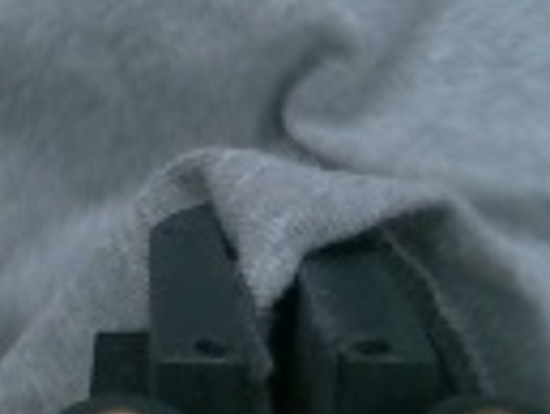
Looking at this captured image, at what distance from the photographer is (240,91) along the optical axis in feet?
0.561

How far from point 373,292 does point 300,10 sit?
0.288 feet

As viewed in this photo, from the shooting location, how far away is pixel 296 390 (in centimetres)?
9.2

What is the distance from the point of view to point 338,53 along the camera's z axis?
0.577 feet

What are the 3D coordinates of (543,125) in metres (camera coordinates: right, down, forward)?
(0.055, -0.017, 0.202)

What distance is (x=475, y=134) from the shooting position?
19.9cm

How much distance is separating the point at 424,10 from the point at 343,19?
36mm

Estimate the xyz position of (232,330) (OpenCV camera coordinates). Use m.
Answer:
(-0.004, 0.011, 0.084)

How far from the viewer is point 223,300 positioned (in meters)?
0.090

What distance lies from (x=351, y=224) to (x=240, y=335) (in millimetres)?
32

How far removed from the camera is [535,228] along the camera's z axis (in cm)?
18.7

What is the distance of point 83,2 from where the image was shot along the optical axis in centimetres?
15.5

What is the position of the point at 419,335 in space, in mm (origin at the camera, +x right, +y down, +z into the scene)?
(13, 11, 85)

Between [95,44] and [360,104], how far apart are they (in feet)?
0.188

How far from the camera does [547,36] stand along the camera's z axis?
215 millimetres

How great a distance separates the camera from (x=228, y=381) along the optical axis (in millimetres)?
79
